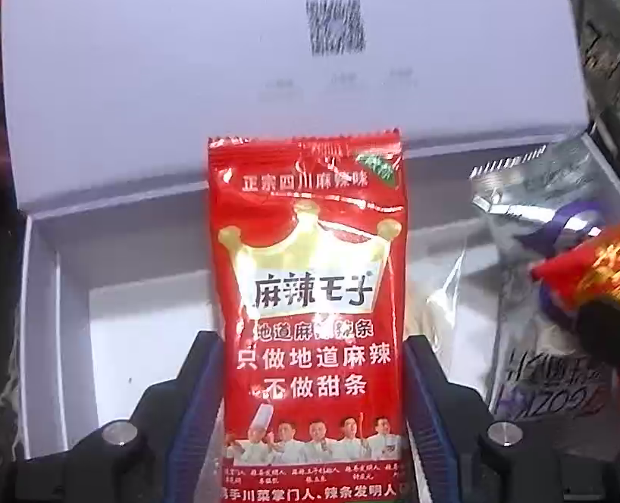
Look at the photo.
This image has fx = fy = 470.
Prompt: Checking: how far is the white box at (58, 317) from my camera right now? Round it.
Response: In camera coordinates, the white box at (58, 317) has a depth of 14 centimetres.

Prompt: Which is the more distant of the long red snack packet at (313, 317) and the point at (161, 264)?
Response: Of the long red snack packet at (313, 317) and the point at (161, 264), the more remote from the camera is the point at (161, 264).

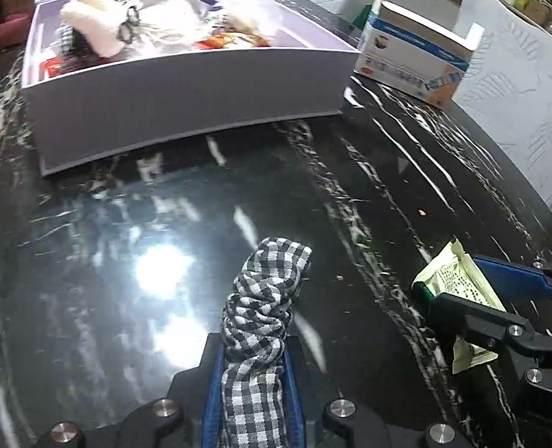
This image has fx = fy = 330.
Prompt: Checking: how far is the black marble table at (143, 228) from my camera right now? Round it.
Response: In camera coordinates, the black marble table at (143, 228) has a depth of 15 centimetres.

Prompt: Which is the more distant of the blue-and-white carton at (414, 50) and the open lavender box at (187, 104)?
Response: Of the blue-and-white carton at (414, 50) and the open lavender box at (187, 104), the more remote from the camera is the blue-and-white carton.

